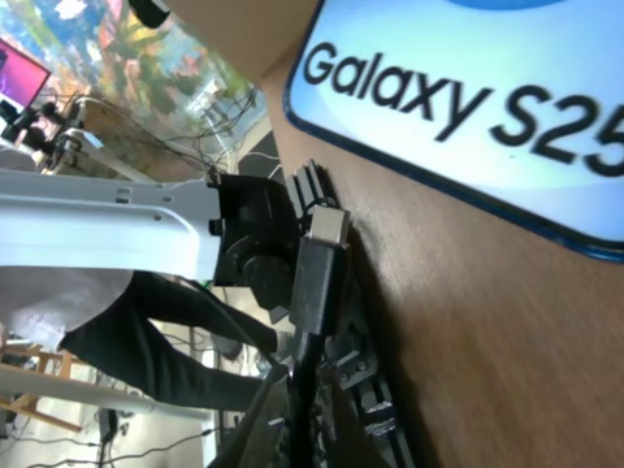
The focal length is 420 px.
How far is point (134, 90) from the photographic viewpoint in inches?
90.41

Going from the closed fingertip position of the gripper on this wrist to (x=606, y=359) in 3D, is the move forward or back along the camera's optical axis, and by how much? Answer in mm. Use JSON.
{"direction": "forward", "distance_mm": 169}

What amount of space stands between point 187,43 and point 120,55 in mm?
357

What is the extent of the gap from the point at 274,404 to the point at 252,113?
98.88 inches

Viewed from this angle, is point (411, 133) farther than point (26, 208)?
No

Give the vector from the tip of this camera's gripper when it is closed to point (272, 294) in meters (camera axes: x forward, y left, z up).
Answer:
(0.243, 0.031, -0.014)

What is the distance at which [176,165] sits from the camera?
244.7 centimetres

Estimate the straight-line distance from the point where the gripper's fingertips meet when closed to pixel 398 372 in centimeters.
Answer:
28.1

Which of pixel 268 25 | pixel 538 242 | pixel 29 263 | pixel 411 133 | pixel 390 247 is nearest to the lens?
pixel 411 133

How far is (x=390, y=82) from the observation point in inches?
2.79

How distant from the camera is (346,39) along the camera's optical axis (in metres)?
0.08

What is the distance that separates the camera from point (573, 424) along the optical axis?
10.24 inches

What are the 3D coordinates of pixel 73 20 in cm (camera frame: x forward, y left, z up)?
(203.1, 116.5, 104.4)

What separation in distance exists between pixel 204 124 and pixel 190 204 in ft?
7.65

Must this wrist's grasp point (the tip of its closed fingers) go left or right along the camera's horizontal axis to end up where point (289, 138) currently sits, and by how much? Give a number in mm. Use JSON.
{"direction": "left", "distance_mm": 33}

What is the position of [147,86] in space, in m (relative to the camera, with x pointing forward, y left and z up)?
(2.290, 0.900, 0.807)

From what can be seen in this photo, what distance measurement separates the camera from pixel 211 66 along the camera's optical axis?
2268 millimetres

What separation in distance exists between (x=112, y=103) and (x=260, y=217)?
2385 millimetres

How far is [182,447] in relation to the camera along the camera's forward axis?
1.69m

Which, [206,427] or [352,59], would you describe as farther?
[206,427]

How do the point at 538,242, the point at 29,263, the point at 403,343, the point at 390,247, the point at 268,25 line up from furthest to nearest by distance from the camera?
the point at 268,25
the point at 390,247
the point at 403,343
the point at 538,242
the point at 29,263

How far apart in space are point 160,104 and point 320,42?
253.2 centimetres

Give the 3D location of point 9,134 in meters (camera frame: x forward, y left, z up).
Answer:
(1.741, 1.266, 0.416)

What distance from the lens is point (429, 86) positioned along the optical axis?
0.07m

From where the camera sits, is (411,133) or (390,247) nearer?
(411,133)

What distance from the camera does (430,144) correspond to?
0.06 m

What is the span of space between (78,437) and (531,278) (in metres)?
2.51
